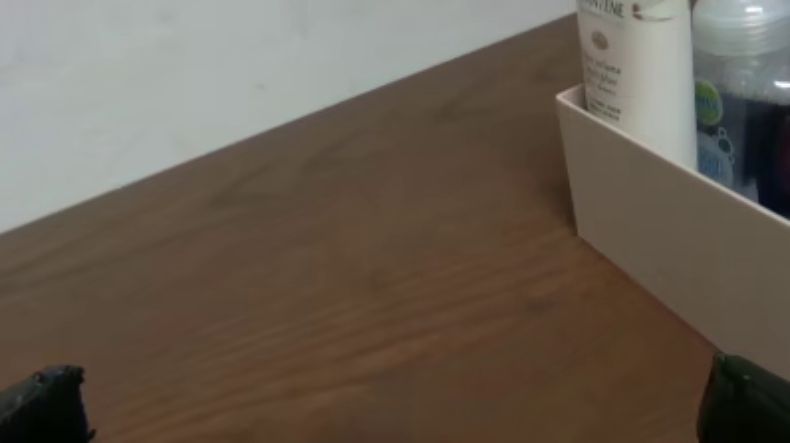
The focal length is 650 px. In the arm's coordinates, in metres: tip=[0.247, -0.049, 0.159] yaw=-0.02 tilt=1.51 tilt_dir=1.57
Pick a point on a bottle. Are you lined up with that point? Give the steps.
Bottle: at (757, 66)
Where the gripper would land if it went straight down: below the picture
Error right in the picture ≈ 0.149 m
Error up in the picture ≈ 0.190 m
Picture right, in the arm's axes = (cos(yaw), sin(yaw)) = (cos(-0.02), sin(-0.02)) = (1.000, -0.020)
Picture up, in the arm's axes = (-sin(yaw), cos(yaw)) = (0.020, 1.000)
Move = error right × picture right + error up × picture up = 0.149 × (1.000, -0.020) + 0.190 × (0.020, 1.000) = (0.153, 0.187) m
Goal = tip + move = (0.247, -0.049) + (0.153, 0.187) = (0.400, 0.138) m
Distance to move = √(0.153² + 0.187²) = 0.242 m
Lined up (within 0.02 m)? 0.242 ≥ 0.02, so no
